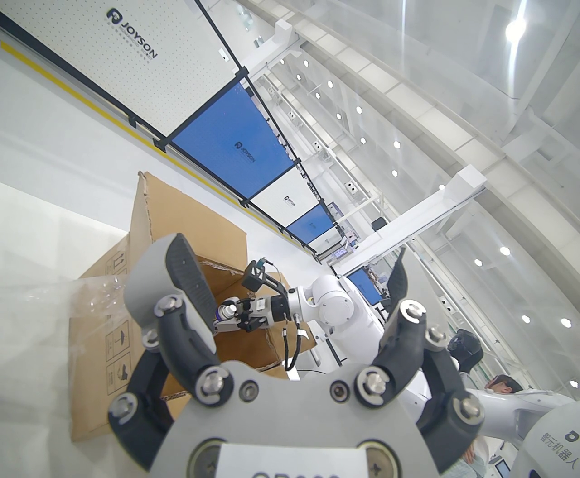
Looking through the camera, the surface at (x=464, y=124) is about 695cm away.
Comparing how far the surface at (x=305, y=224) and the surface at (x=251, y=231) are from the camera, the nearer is the surface at (x=251, y=231).
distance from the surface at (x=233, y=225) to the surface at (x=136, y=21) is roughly 199cm
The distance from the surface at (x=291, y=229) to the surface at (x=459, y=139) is 670cm.
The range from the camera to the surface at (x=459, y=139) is 698cm.
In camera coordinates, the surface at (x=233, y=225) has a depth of 58cm.
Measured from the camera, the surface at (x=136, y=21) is 139cm away.
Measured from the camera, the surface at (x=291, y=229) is 494cm away.
